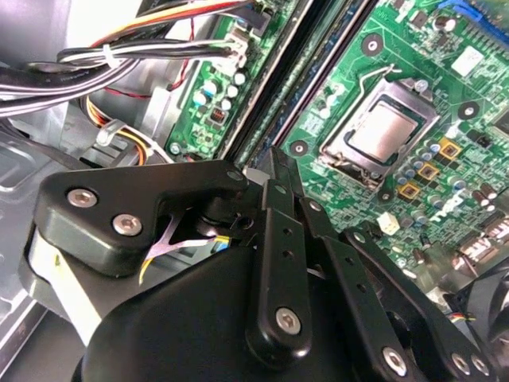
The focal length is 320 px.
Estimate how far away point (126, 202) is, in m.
0.080
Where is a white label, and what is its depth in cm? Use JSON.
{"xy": [471, 57], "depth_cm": 17.6}
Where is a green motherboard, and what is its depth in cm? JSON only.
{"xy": [398, 143], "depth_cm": 20.1}
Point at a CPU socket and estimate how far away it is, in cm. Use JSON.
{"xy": [367, 146], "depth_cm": 20.4}
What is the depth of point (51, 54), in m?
0.209
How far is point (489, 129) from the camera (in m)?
0.198
